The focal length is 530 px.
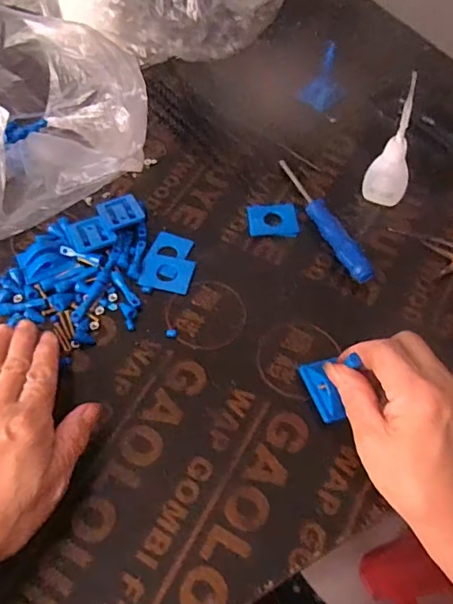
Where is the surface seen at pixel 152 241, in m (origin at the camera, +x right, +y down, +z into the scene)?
(-0.064, -0.053, 0.456)

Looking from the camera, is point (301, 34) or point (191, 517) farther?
point (301, 34)

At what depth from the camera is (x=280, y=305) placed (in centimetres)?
42.2

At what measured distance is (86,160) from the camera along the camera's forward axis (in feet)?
1.330

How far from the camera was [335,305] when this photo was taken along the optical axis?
423mm

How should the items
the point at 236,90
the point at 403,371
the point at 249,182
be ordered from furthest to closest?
the point at 236,90 → the point at 249,182 → the point at 403,371

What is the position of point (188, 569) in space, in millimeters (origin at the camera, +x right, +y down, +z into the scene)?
(-23, 163, 320)

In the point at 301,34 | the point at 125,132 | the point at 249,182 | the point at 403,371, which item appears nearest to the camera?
the point at 403,371

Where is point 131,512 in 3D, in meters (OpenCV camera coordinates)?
(-0.061, 0.136, 0.339)

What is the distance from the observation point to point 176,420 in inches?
14.61

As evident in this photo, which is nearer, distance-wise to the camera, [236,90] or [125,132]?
[125,132]

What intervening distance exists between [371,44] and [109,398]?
19.49 inches

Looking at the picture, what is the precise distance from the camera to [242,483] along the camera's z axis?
348 millimetres

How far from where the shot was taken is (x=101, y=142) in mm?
413

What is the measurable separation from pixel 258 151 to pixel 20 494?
367 millimetres

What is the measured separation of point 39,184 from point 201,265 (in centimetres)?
15.5

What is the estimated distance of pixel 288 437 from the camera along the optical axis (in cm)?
36.2

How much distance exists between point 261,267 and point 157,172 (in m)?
0.148

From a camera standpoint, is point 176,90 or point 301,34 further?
point 301,34

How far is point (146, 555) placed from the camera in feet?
1.066

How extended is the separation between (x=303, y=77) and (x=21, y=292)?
0.381 metres

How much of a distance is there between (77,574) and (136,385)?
0.125m

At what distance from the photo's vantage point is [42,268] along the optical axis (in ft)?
1.430
